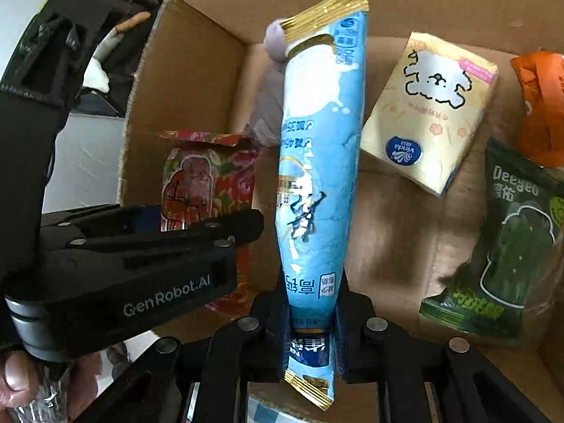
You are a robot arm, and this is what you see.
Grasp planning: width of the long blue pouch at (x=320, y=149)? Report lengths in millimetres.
25 mm
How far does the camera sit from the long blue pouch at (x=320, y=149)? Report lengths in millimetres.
78 mm
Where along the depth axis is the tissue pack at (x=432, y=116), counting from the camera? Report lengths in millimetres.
142 mm
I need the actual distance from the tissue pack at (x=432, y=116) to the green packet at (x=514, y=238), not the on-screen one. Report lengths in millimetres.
87 mm
